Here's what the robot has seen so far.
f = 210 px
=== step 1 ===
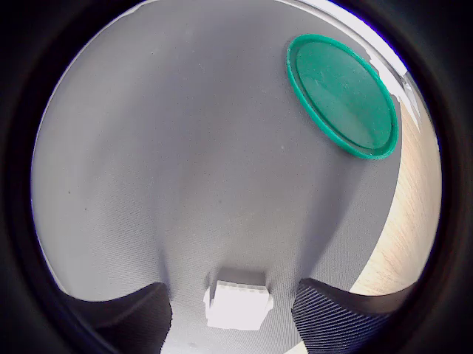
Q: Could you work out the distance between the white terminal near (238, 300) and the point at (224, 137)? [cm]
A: 6.8 centimeters
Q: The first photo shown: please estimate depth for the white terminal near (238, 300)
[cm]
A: 7.2 centimeters
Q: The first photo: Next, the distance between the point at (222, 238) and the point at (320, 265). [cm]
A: 4.9 centimeters
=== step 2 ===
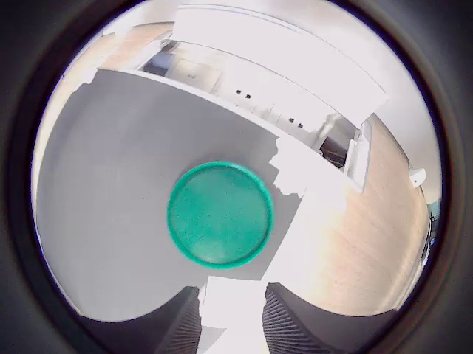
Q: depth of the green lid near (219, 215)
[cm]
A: 16.6 centimeters
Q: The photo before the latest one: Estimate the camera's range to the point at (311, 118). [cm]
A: 8.6 centimeters
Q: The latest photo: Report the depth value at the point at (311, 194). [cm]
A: 18.4 centimeters
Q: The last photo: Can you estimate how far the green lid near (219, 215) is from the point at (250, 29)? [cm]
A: 21.4 centimeters
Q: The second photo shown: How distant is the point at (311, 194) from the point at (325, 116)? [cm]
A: 11.1 centimeters
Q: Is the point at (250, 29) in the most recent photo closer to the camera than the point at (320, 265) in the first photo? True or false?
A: false
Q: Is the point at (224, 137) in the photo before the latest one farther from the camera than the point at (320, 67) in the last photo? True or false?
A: false
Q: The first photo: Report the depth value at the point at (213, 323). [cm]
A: 7.0 centimeters
